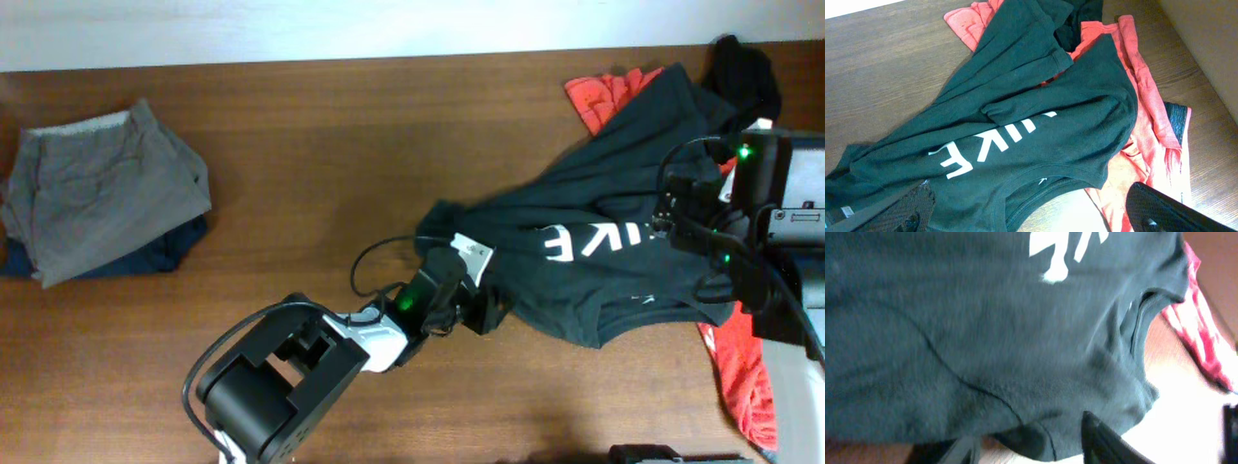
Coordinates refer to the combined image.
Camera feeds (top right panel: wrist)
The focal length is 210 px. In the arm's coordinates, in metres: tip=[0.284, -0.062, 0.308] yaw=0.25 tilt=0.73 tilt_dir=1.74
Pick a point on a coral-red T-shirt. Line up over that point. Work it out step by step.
Coral-red T-shirt: at (1145, 96)
Going straight down, the gripper lands at: (1018, 183)
Error right in the image: about 0.259 m
Error up in the image: about 0.171 m
Image right, in the arm's axes = (cos(yaw), sin(yaw)) = (cos(0.25), sin(0.25)) = (0.969, 0.247)
Image up, in the arm's axes = (-sin(yaw), cos(yaw)) = (-0.247, 0.969)
Move = error right * image right + error up * image up = 0.259 * (0.969, 0.247) + 0.171 * (-0.247, 0.969) = (0.209, 0.230) m
Target = tip + move = (0.284, -0.062) + (0.209, 0.230) = (0.493, 0.168) m
Length of the move = sqrt(0.209^2 + 0.230^2) = 0.311 m
Lined up to begin with (within 0.02 m)? 0.311 >= 0.02, so no
